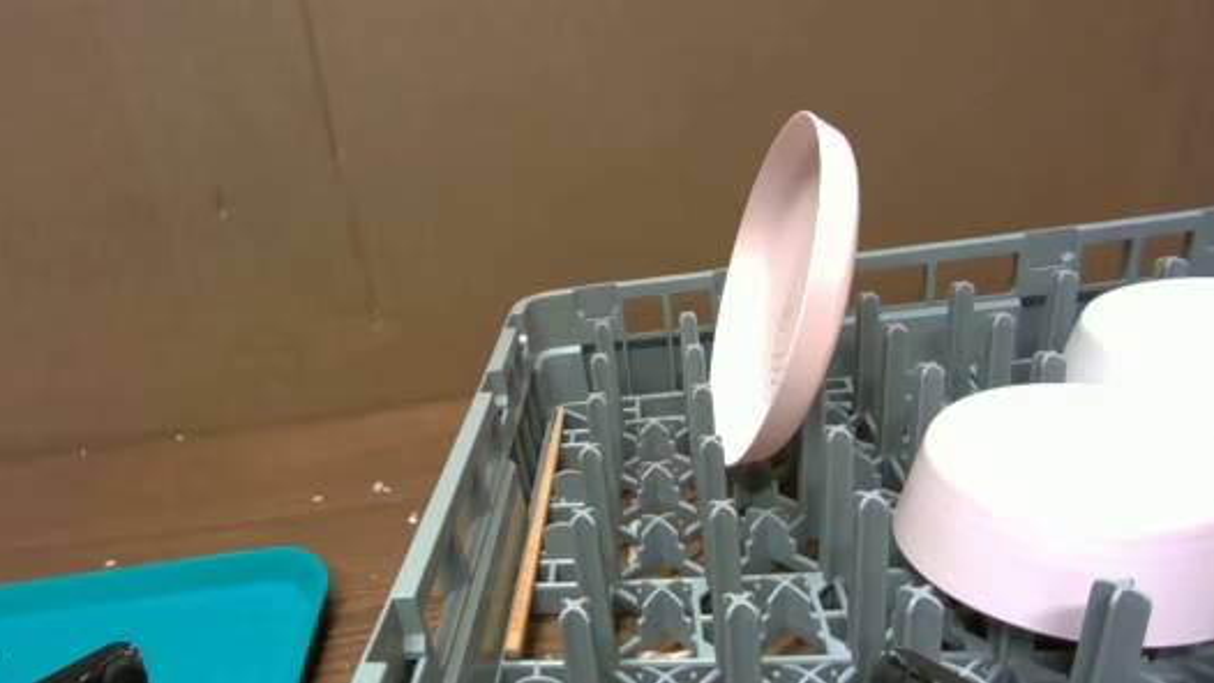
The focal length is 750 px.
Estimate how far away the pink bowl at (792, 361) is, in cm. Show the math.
True size ≈ 15.3 cm
Opposite edges: (749, 459), (823, 124)
Apparent size = √((823 - 749)² + (459 - 124)²) = 343 px
Distance = focal length × true size / apparent size = 750 × 15.3 / 343 = 33.5 cm
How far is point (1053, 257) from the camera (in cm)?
44.4
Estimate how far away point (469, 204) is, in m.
0.579
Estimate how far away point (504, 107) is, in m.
0.546
